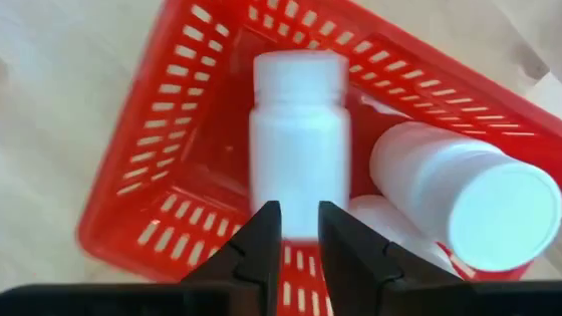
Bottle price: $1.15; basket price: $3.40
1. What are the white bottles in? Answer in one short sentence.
The white bottles are in the red basket.
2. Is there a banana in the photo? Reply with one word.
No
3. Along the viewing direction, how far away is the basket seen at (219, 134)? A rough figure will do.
16 centimeters
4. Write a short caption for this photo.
White bottles in a red plastic basket
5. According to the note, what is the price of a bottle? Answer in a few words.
$1.15
